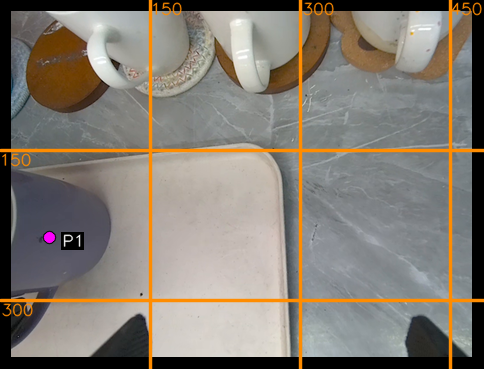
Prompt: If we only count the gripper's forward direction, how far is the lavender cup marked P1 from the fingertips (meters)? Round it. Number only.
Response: 0.10

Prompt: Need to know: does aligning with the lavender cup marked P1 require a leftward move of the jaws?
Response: yes

